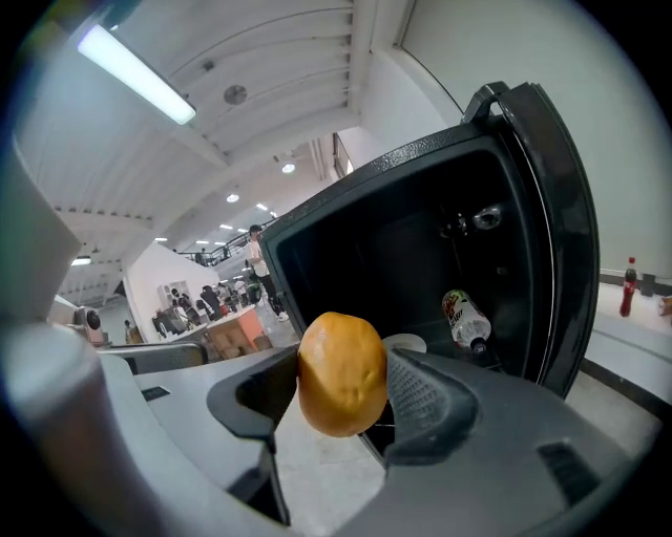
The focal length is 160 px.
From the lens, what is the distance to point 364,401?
0.257ft

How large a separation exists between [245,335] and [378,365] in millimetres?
2278

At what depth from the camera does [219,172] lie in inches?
70.40

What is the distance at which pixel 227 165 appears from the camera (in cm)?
176.5

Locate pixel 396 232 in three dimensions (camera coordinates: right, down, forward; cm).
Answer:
(17.3, -11.2, 45.5)

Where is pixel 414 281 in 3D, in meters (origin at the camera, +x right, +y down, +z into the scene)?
(0.237, 0.038, 0.472)

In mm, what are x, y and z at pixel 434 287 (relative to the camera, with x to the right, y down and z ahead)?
(297, 57, 450)

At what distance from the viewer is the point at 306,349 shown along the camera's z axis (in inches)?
3.84

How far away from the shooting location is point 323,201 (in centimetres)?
20.3

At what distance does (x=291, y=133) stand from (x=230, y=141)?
87.2 cm

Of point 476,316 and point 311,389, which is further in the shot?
point 476,316

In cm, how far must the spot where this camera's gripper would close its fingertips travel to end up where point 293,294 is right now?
16.8

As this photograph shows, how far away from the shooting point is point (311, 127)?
1840mm

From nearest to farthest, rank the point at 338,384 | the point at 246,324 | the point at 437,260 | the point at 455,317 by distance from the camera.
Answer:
the point at 338,384 → the point at 455,317 → the point at 437,260 → the point at 246,324

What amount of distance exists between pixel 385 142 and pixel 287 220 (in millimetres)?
2150

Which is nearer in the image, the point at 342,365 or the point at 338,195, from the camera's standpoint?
the point at 342,365

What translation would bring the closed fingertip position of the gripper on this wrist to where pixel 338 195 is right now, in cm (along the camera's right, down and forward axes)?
(0.7, -14.8, 8.6)

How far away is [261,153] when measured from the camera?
1853 millimetres

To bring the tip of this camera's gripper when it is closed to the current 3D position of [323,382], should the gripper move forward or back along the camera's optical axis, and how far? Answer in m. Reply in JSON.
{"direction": "back", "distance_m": 0.022}

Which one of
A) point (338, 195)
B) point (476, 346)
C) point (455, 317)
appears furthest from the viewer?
point (455, 317)

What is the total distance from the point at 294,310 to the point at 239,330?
209.3 centimetres

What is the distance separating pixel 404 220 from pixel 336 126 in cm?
250.5

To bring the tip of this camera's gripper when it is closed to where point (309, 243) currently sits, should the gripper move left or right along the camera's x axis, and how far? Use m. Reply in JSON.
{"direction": "left", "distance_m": 0.052}

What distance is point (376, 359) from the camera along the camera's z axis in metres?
0.094

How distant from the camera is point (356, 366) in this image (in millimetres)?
88

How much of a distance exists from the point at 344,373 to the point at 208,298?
139.97 inches
